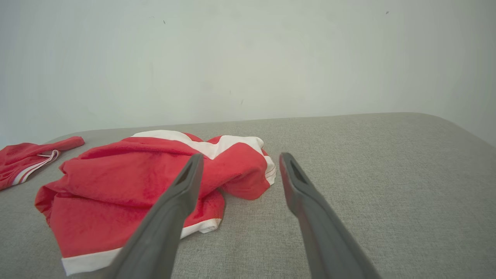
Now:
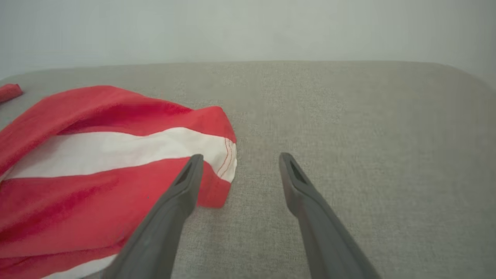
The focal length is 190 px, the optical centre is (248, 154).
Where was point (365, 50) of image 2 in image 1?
[352, 109]
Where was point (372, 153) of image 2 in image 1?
[363, 167]
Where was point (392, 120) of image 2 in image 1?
[376, 147]
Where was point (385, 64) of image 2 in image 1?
[366, 114]
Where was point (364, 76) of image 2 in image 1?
[351, 122]
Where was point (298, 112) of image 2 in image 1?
[305, 146]
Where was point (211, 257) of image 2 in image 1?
[252, 237]
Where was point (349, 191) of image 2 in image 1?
[350, 190]
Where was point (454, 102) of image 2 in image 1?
[423, 134]
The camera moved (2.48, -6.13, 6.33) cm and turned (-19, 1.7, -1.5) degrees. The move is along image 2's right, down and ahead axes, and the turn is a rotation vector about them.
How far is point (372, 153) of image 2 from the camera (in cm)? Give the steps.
Same point in image 1: (363, 167)
Lens distortion: small
With the camera's turn undone = (363, 167) rotated by (19, -1.7, 1.5) degrees = (359, 106)
Disparity in y = 106 - 153 = -47 px
Pixels from centre = 106 - 154 = -48 px
Depth = (focal length * move down - pixels from centre * move ahead) / disparity = (190 * (-6.13) - (-48) * 6.33) / (-47) = (-1164.7 - (-303.84)) / (-47) = -860.86 / (-47) = 18.3 cm
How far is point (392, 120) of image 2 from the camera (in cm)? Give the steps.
Same point in image 1: (376, 147)
Lens distortion: small
With the camera's turn undone = (376, 147) rotated by (19, -1.7, 1.5) degrees = (377, 85)
Disparity in y = 85 - 120 = -35 px
Pixels from centre = 85 - 154 = -69 px
Depth = (focal length * move down - pixels from centre * move ahead) / disparity = (190 * (-6.13) - (-69) * 6.33) / (-35) = (-1164.7 - (-436.77)) / (-35) = -727.93 / (-35) = 20.8 cm
